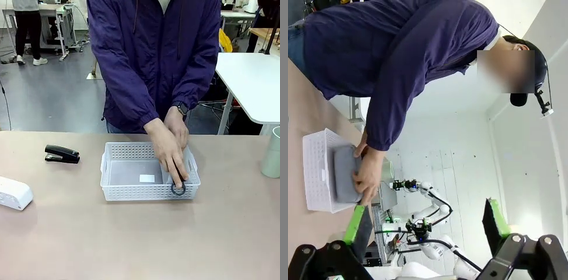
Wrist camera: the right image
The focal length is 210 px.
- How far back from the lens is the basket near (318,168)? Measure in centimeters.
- Somewhere near 46.9 centimeters.
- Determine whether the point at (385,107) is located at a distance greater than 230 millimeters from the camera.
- yes
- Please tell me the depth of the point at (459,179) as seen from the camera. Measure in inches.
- Roughly 163.7 inches.
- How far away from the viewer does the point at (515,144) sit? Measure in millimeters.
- 3687 millimeters, roughly.
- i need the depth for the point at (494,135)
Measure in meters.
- Approximately 4.394 meters.
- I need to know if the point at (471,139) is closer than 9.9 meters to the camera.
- yes
